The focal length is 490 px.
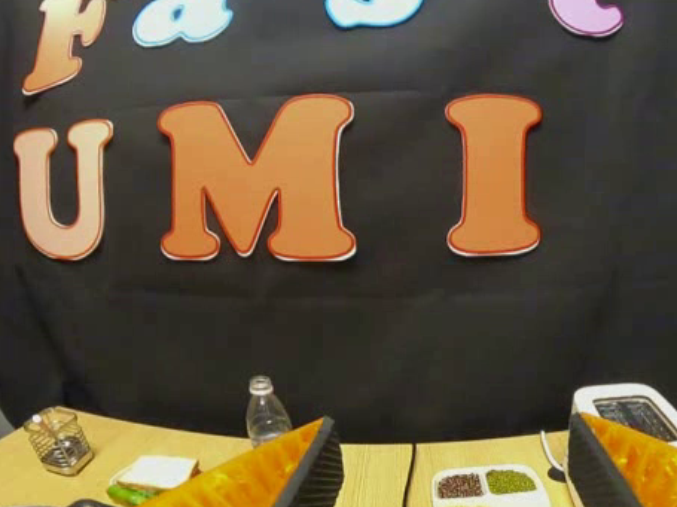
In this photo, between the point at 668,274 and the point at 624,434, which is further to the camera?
the point at 668,274

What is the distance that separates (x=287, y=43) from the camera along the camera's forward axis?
2.542 ft

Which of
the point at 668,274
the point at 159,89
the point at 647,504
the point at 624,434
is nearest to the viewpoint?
the point at 647,504

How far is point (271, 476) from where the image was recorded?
0.385 ft

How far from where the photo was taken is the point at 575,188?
2.415ft

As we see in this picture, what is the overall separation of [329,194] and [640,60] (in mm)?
654

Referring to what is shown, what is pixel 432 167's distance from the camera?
765 millimetres

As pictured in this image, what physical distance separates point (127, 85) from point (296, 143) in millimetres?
397

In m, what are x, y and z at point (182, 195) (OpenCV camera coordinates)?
(-0.287, -0.112, 0.822)

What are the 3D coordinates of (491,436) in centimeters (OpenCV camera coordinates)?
(27.0, 40.0, 80.4)

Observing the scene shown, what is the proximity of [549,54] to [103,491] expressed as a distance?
116.3 cm

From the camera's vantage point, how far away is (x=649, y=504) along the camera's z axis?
0.078 metres

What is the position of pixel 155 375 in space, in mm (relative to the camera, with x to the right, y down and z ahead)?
(-384, 282, 891)

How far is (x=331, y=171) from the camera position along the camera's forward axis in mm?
783

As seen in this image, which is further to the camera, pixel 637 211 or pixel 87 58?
pixel 87 58

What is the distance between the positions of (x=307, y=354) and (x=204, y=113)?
20.37 inches

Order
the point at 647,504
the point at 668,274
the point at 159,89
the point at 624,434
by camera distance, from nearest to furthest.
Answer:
the point at 647,504, the point at 624,434, the point at 668,274, the point at 159,89

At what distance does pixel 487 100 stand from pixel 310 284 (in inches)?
18.50

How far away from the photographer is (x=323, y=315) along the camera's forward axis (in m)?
0.820

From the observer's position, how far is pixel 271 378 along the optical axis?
85.0 cm

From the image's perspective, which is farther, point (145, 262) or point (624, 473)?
point (145, 262)

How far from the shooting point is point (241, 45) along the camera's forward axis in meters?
0.786

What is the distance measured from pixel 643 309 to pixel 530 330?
0.742 ft
